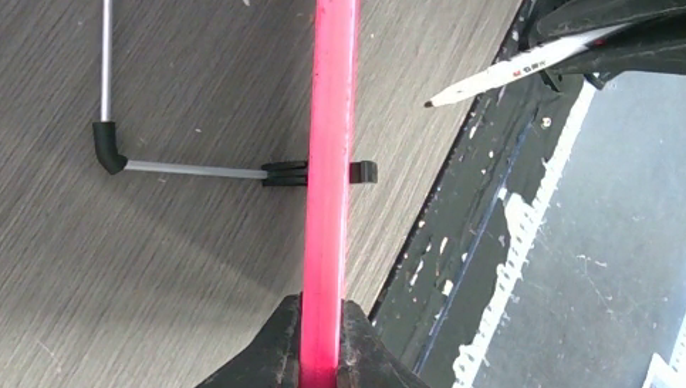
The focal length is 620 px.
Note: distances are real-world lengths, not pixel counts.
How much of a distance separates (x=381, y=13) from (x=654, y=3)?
0.210m

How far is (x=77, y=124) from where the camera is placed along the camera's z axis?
29.6 cm

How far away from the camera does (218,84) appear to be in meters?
0.344

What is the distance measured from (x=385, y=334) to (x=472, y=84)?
207mm

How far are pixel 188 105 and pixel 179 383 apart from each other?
5.99 inches

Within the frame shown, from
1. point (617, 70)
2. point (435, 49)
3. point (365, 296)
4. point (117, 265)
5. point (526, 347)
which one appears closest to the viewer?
point (617, 70)

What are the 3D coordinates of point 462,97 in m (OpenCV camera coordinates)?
(0.057, -0.046, 0.298)

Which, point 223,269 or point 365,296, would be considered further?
point 365,296

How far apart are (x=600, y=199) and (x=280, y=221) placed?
376 millimetres

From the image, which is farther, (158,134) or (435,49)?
(435,49)

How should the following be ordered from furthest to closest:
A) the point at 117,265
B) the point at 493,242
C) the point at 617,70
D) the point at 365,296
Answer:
the point at 493,242 > the point at 365,296 > the point at 117,265 > the point at 617,70

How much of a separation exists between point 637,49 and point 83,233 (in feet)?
0.864

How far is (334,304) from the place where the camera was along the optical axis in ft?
0.331

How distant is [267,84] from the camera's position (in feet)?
1.199

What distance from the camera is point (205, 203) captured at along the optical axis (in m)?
0.340

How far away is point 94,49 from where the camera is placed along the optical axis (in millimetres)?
301

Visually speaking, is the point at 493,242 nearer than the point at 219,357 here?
No

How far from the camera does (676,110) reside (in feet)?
2.340

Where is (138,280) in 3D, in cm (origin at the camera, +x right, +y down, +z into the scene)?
(-10.7, 4.6, 31.6)

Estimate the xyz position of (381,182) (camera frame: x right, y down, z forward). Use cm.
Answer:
(2.6, -0.7, 42.6)

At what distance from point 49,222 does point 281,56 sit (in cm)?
16.3

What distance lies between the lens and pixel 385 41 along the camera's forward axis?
0.426m

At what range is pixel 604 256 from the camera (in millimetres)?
621
